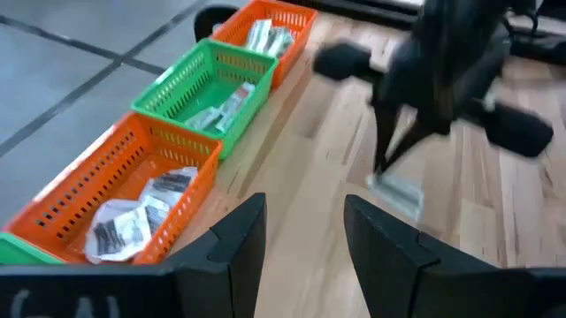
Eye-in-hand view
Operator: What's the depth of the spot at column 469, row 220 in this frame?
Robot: around 29.9 cm
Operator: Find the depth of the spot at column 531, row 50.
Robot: around 48.1 cm
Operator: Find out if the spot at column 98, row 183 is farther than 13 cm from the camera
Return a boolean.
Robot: true
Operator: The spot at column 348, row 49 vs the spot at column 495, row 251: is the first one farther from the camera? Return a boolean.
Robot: false
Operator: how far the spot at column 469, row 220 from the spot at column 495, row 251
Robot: around 3.6 cm
